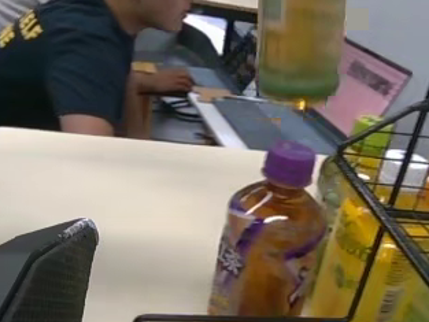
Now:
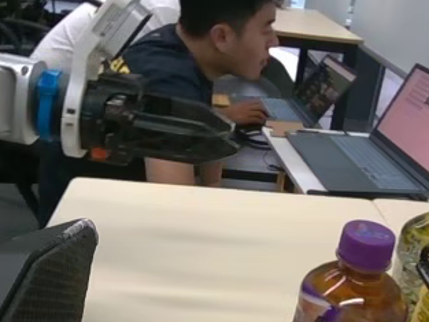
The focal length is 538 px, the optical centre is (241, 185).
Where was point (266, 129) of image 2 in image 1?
[193, 94]
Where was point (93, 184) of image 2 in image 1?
[18, 134]
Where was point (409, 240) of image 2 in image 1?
[328, 172]
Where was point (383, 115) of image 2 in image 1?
hidden
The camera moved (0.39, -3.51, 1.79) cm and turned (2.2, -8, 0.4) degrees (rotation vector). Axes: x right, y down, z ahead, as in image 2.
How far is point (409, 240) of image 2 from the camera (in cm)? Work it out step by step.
In image 1: (328, 172)
Lens distortion: small
With the camera's turn undone = (328, 172) rotated by (-2.2, 8, -0.4) degrees = (407, 192)
Parallax in y = 192 - 240 = -48 px
Pixels from centre = 192 - 185 = 7 px
Depth = (focal length * move down - pixels from centre * move ahead) / parallax = (538 * (-3.51) - 7 * 1.79) / (-48) = (-1888.38 - 12.53) / (-48) = -1900.91 / (-48) = 39.6 cm
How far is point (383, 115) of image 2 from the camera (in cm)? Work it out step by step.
In image 1: hidden, so can't triangulate
Depth: about 127.5 cm
